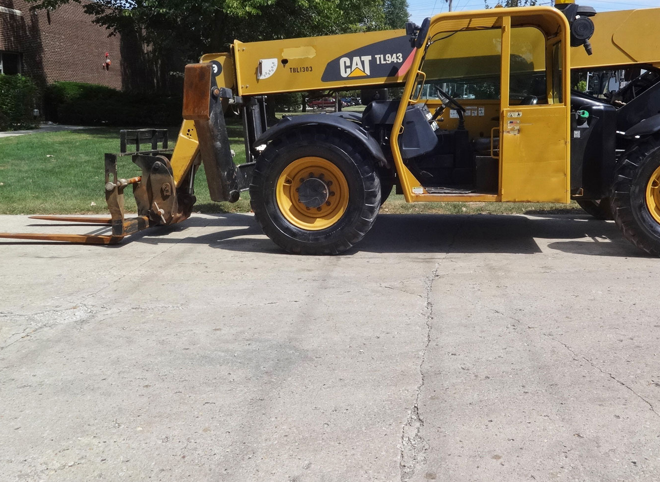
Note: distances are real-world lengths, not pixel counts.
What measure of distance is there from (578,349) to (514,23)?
13.6 ft

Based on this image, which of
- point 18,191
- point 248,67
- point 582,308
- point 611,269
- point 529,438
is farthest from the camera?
point 18,191

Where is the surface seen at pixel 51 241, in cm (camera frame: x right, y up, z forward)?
(-298, 0, 820)

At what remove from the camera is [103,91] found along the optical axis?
93.3 feet

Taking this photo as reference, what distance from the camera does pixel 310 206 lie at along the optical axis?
25.2 ft

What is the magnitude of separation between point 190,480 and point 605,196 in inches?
222

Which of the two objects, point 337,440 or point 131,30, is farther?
point 131,30

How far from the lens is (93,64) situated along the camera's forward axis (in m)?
32.5

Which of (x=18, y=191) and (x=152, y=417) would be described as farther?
(x=18, y=191)

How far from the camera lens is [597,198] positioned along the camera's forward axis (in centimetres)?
754

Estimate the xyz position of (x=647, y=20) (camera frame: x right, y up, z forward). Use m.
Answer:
(3.21, 2.22, 7.28)

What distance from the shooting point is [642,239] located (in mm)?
7107

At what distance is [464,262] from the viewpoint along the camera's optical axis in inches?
284

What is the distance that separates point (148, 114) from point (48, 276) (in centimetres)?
2145

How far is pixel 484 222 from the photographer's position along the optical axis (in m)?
9.44

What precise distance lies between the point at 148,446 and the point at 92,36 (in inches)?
1250

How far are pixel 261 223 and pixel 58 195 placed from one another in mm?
4922

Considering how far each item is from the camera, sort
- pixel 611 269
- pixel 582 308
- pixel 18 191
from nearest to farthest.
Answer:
pixel 582 308
pixel 611 269
pixel 18 191

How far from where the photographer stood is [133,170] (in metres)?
13.3

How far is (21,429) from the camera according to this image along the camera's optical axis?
381 cm

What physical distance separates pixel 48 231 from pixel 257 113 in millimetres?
2891

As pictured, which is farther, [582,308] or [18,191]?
[18,191]

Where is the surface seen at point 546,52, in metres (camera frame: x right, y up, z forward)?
(2.29, 2.00, 7.71)
